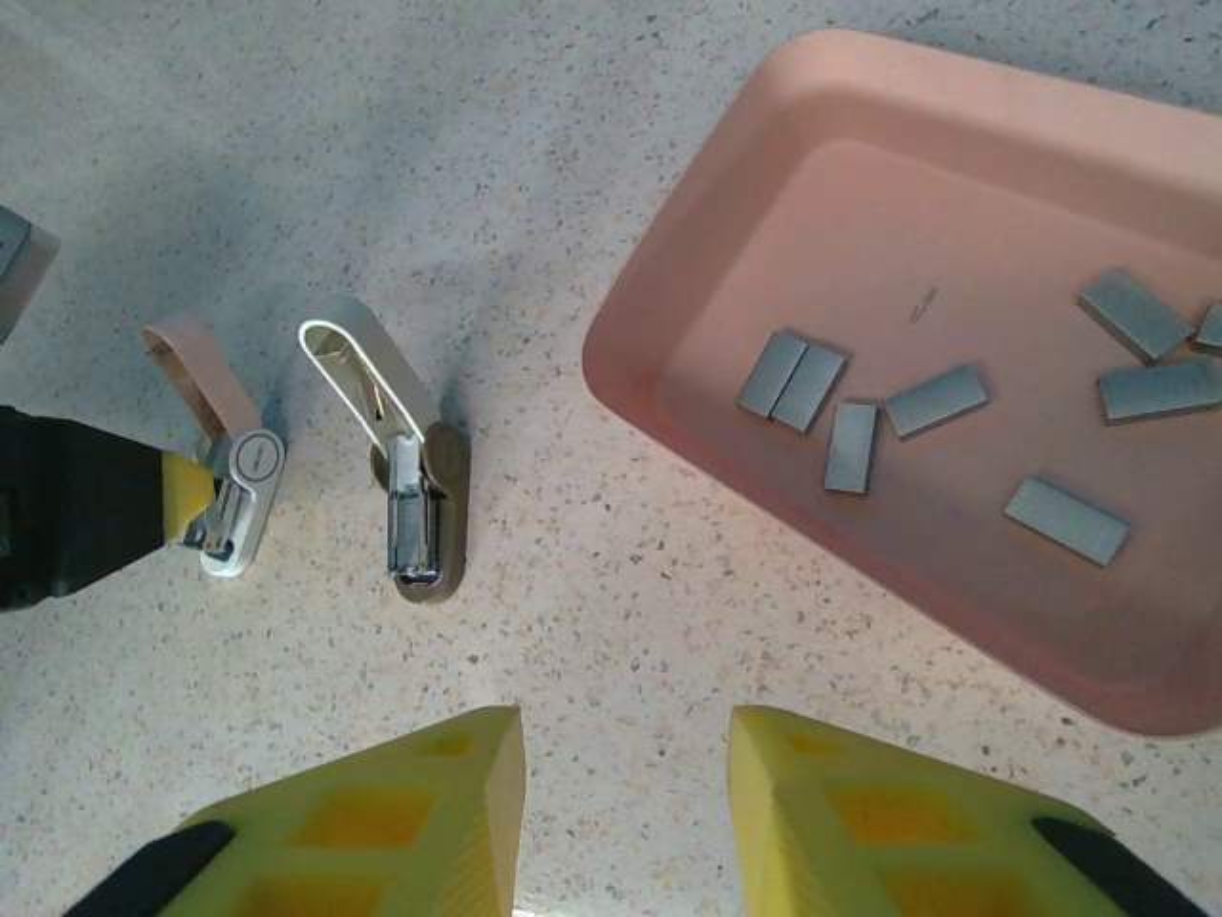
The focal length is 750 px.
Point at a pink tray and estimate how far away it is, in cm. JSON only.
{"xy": [631, 363], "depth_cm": 24.4}
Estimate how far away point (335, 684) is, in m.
0.291
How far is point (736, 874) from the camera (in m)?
0.214
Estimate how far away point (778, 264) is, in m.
0.251
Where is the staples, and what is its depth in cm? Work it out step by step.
Position in the image: (934, 402)
Edges: (890, 421), (981, 381)
Size in the image = √((981 - 890)² + (421 - 381)²) = 99 px
Physical size ≈ 2.7 cm
Depth = focal length · physical size / size in the image = 750 · 2.7 / 99 = 20.5 cm
